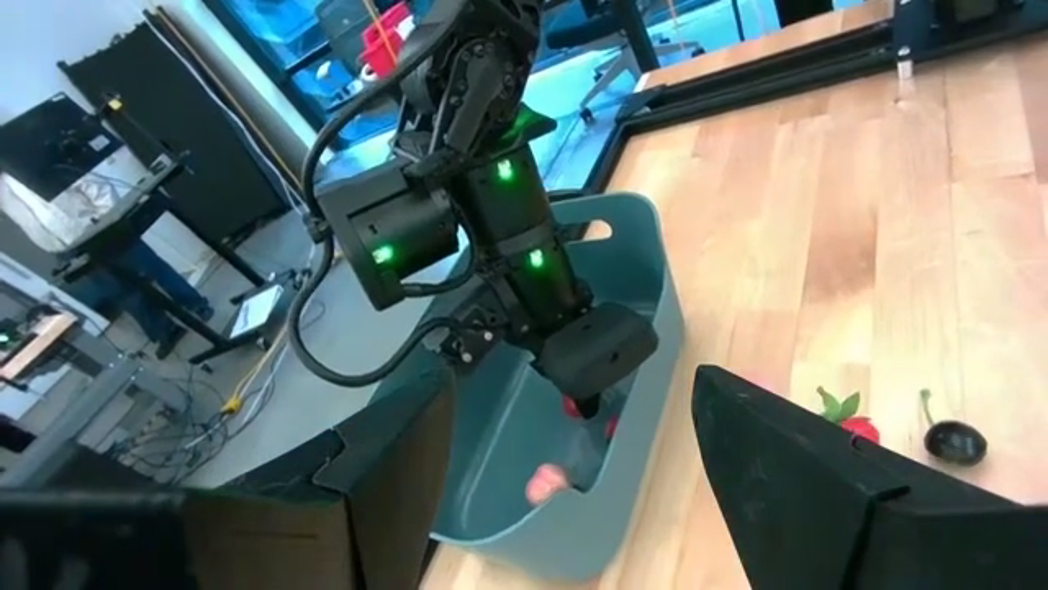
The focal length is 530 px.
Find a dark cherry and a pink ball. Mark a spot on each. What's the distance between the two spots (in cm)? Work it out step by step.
Dark cherry: at (955, 443), depth ≈ 27.6 cm
Pink ball: at (547, 474), depth ≈ 38.0 cm
Offset across the image ≈ 21.7 cm
Depth offset = 38.0 - 27.6 = 10.4 cm
Total distance = √(offset across the image² + depth offset²) = √(21.7² + 10.4²) = 24.1 cm
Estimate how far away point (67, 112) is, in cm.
261.0
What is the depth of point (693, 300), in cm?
46.4
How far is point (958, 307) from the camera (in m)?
0.342
